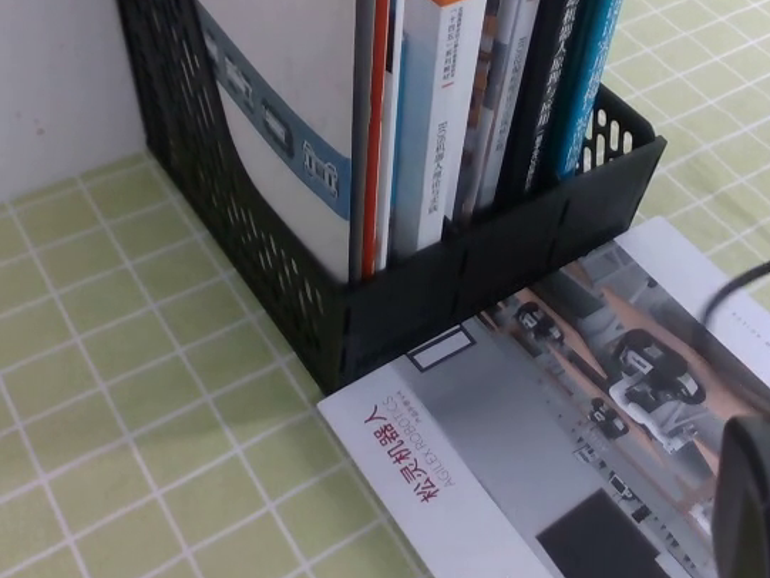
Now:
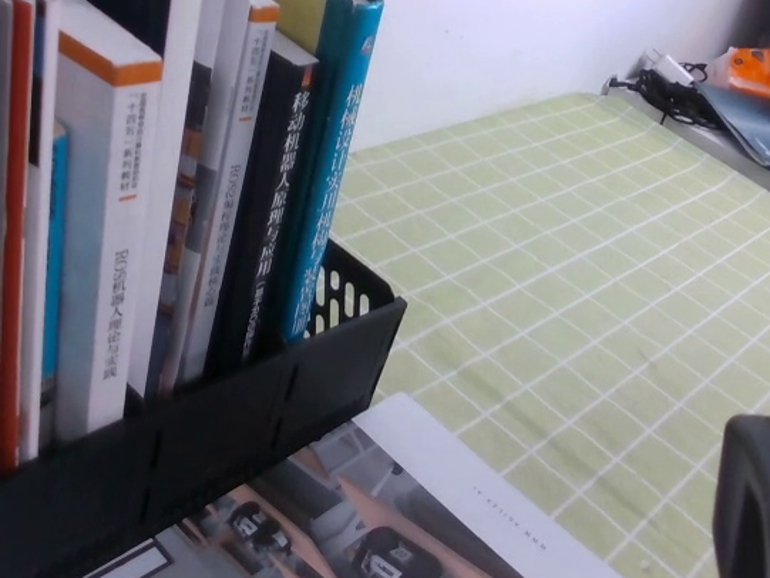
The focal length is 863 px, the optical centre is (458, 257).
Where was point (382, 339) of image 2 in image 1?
[642, 173]
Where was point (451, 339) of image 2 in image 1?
[709, 165]
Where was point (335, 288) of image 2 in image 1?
[601, 124]
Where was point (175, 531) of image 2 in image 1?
[476, 320]
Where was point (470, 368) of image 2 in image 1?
[726, 192]
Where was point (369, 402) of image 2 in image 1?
[629, 224]
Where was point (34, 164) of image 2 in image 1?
[389, 71]
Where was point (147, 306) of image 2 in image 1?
[455, 155]
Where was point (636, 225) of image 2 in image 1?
out of view
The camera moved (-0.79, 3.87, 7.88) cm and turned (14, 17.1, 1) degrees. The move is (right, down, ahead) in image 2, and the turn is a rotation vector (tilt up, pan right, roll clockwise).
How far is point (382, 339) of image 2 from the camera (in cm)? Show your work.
Match in image 1: (642, 173)
Lens distortion: small
Without the rotation = (642, 173) rotated by (-14, -17.1, -1) degrees = (381, 385)
Disparity in y = 385 − 339 = 46 px
Pixels from centre = 385 − 257 = 128 px
Depth = (focal length × move down − pixels from centre × move ahead) ÷ disparity = (863 × 3.87 − 128 × 7.88) ÷ 46 = (3339.81 − 1008.64) ÷ 46 = 2331.17 ÷ 46 = 50.7 cm
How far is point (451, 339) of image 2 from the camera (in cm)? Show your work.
Match in image 1: (709, 165)
Lens distortion: small
Without the rotation = (709, 165) rotated by (-14, -17.1, -1) degrees = (444, 376)
Disparity in y = 376 − 339 = 37 px
Pixels from centre = 376 − 257 = 119 px
Depth = (focal length × move down − pixels from centre × move ahead) ÷ disparity = (863 × 3.87 − 119 × 7.88) ÷ 37 = (3339.81 − 937.72) ÷ 37 = 2402.09 ÷ 37 = 64.9 cm
